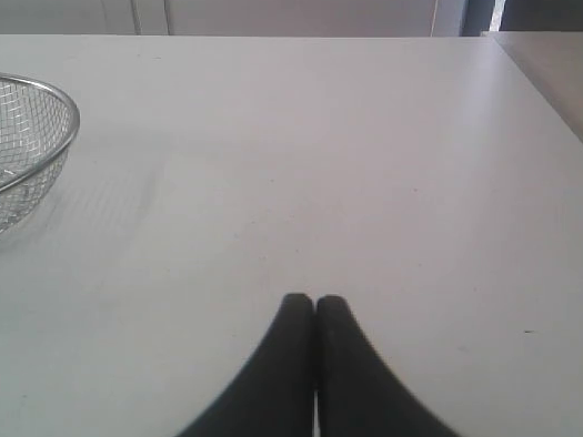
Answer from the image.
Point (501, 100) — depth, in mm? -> 551 mm
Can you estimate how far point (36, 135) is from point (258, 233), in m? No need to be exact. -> 0.20 m
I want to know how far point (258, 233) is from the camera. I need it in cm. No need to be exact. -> 39 cm
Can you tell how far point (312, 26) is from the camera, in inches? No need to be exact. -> 45 in
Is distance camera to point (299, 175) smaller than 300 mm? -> no
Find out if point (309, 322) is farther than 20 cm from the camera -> no
